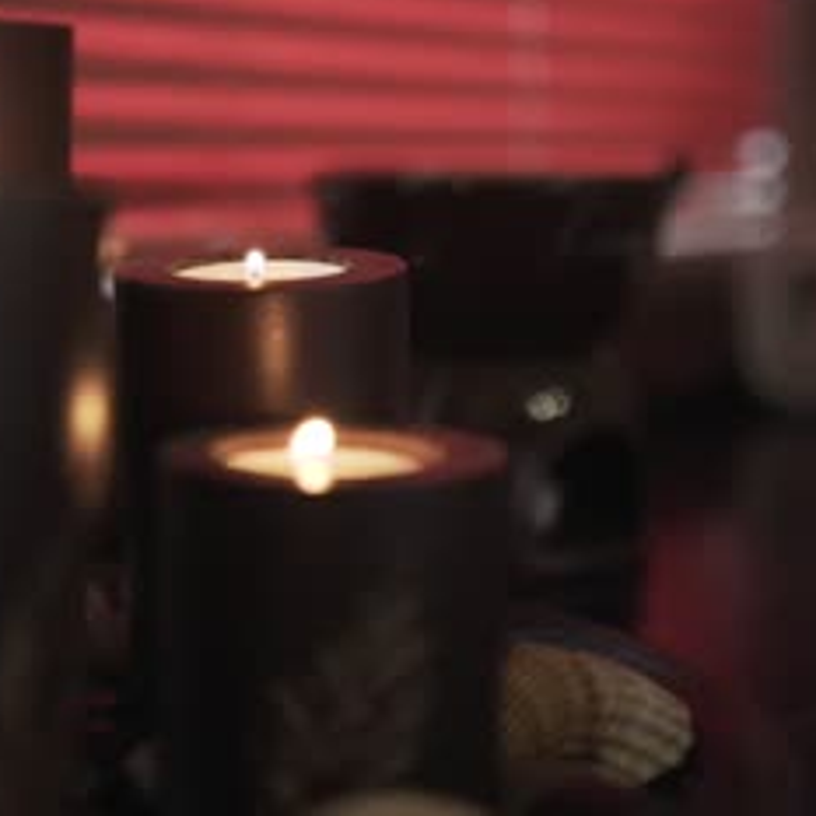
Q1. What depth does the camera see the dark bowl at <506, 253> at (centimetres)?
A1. 96.2

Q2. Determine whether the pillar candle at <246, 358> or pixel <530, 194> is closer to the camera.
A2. pillar candle at <246, 358>

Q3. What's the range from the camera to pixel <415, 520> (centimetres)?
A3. 51.1

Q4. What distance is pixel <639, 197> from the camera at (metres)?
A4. 0.998

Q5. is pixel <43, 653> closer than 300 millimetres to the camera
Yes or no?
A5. no

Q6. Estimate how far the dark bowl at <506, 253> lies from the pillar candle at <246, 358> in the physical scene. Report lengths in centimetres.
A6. 40.0

